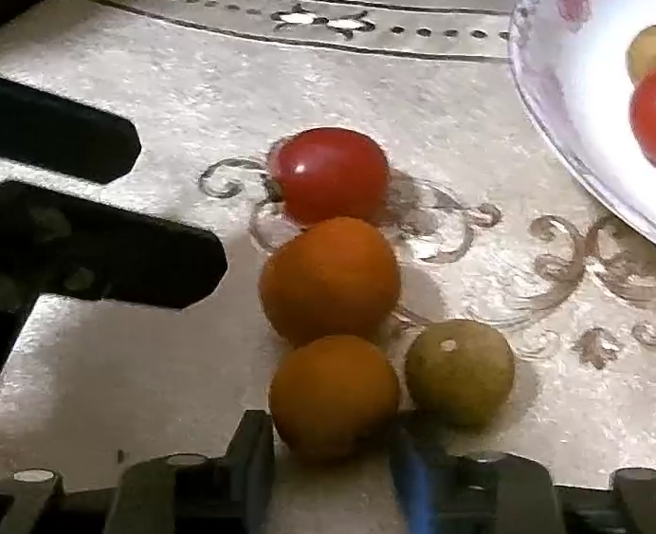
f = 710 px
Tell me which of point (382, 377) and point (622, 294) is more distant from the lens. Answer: point (622, 294)
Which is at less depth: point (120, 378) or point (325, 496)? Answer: point (325, 496)
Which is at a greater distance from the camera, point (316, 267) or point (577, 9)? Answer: point (577, 9)
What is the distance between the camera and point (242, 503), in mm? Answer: about 99 millimetres
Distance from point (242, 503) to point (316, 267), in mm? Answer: about 76 millimetres
